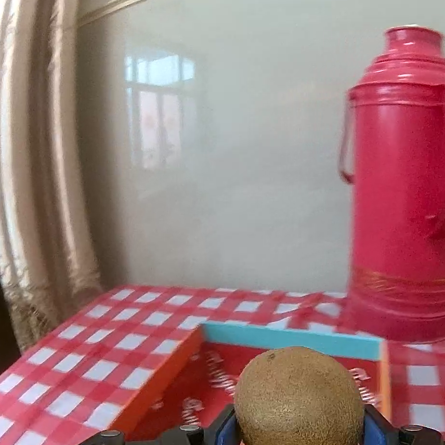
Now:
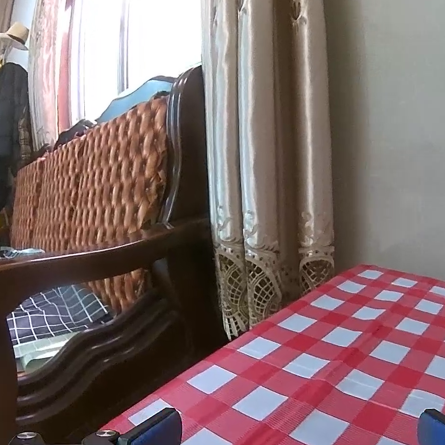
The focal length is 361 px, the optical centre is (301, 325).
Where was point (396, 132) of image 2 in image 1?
[138, 154]
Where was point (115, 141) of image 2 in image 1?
out of view
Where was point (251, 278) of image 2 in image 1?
[30, 316]
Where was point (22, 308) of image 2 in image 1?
out of view
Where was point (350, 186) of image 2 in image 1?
[108, 212]
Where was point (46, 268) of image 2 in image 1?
out of view
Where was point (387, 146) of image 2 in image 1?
[132, 168]
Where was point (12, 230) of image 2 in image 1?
out of view
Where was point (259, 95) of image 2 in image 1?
[16, 148]
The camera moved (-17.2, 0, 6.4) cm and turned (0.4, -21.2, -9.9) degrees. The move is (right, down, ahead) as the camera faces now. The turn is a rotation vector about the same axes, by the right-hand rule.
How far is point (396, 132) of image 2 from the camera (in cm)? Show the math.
In image 1: (138, 154)
Lens distortion: too large to triangulate
Depth ≈ 50.6 cm
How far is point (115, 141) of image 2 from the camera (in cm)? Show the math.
In image 1: out of view, so can't triangulate
Depth ≈ 69.5 cm
